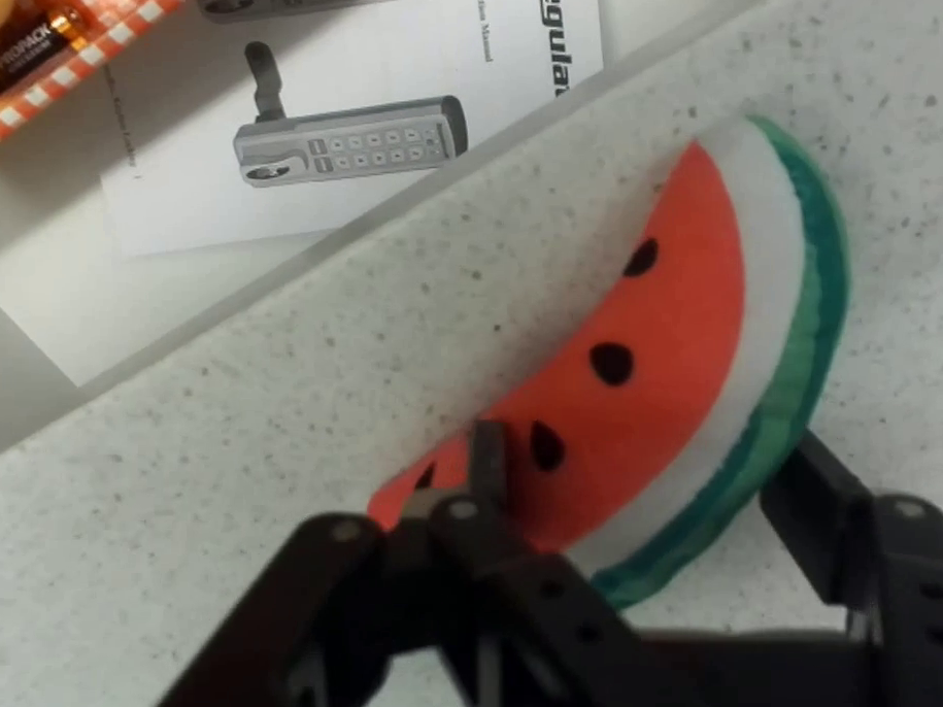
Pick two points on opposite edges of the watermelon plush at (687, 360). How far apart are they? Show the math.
Physical size ≈ 4.5 cm
Endpoints: (607, 298), (794, 443)
Size in pixels = √((794 - 607)² + (443 - 298)²) = 237 px
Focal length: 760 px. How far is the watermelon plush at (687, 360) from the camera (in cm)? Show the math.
Distance = focal length · physical size / size in pixels = 760 · 4.5 / 237 = 14.4 cm
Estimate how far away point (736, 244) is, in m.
0.137
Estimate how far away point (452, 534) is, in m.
0.117
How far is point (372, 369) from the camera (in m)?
0.182
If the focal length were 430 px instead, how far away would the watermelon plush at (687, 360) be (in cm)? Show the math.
Distance = focal length · physical size / size in pixels = 430 · 4.5 / 237 = 8.2 cm
